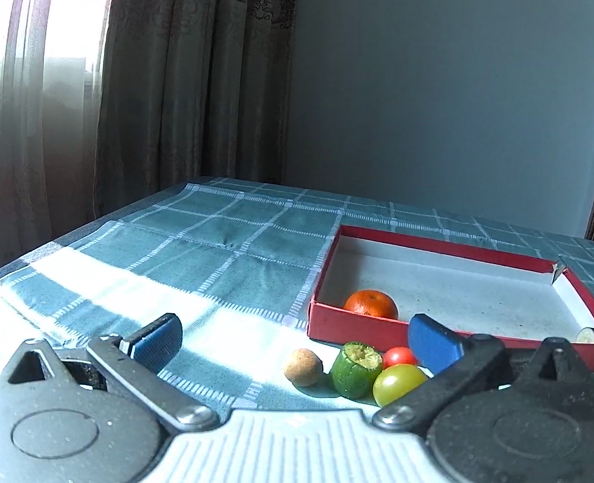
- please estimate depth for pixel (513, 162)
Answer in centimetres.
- It's 102.6 centimetres away.
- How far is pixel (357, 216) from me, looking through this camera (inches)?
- About 23.1 inches.
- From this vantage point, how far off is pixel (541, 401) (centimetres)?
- Close to 5.3 centimetres.
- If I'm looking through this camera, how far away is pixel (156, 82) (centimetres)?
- About 79.4 centimetres.
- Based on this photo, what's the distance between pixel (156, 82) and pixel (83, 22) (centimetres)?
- Approximately 27.2 centimetres.
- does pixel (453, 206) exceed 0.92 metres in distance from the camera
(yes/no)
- yes
